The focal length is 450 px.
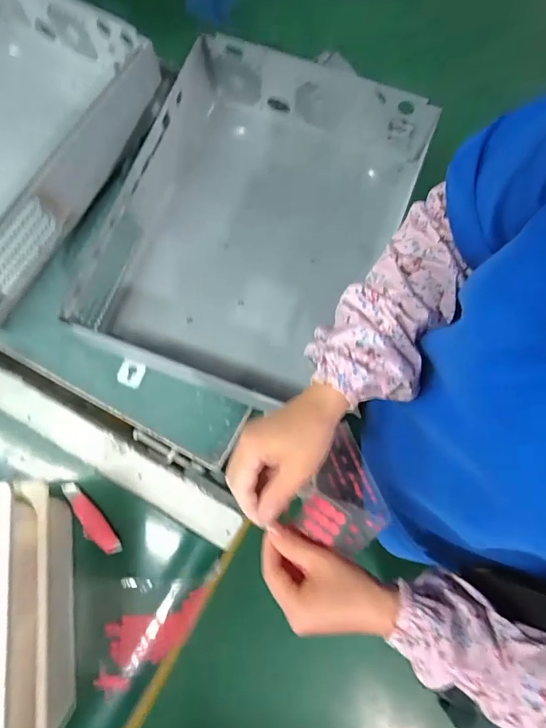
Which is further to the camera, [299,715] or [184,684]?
[299,715]

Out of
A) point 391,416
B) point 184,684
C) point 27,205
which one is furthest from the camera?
point 184,684

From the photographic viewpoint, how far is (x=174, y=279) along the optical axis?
0.61 metres

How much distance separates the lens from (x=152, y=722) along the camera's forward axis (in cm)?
120.8

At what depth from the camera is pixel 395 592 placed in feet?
1.08

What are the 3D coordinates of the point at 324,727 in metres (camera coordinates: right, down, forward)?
(0.161, 1.138, 1.407)

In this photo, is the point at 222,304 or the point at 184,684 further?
the point at 184,684

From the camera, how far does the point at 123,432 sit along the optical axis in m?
0.58

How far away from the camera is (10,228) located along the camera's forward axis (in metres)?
0.55

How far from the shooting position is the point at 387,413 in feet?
1.50

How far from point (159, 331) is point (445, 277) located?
1.225 feet

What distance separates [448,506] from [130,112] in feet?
2.01

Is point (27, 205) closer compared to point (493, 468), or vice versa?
point (493, 468)

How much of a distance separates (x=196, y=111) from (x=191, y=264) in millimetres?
219

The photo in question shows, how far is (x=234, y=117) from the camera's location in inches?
26.59

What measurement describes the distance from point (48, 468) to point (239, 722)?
1210 mm

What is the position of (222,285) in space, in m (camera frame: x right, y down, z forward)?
(-0.070, -0.109, 0.624)

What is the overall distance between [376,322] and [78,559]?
0.46 metres

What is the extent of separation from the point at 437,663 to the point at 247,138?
67.7 cm

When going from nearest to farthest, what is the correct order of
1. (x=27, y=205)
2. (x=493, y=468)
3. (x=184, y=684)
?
(x=493, y=468)
(x=27, y=205)
(x=184, y=684)

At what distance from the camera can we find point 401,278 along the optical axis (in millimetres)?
362

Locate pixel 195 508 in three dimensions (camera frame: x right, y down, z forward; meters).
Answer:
(-0.096, 0.179, 0.557)

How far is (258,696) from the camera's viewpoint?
53.63 inches
